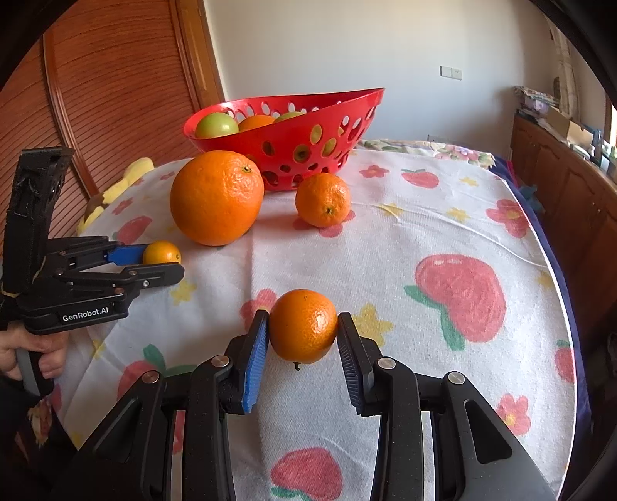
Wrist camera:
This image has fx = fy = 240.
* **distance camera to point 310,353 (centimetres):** 10.4
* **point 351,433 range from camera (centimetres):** 9.1
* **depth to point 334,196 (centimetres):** 18.0
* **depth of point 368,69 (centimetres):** 133.5
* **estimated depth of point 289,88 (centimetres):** 162.8
